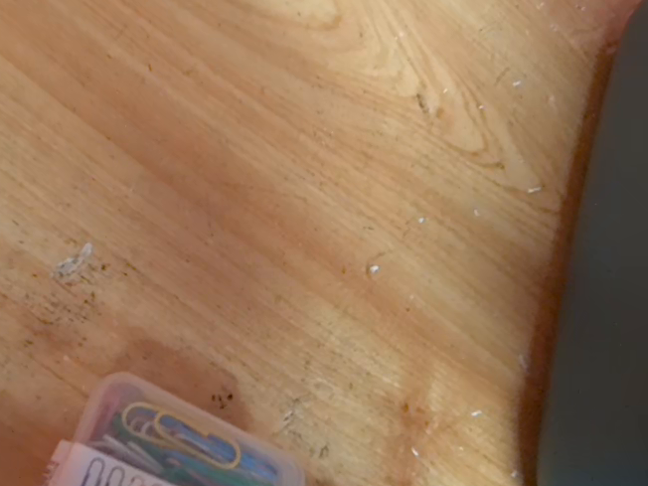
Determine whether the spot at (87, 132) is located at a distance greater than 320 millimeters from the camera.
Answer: no
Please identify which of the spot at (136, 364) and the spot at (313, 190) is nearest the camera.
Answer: The closer one is the spot at (136, 364).
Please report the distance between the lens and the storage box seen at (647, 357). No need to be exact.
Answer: Around 179 millimeters.
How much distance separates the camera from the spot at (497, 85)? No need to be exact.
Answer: Roughly 247 millimeters.
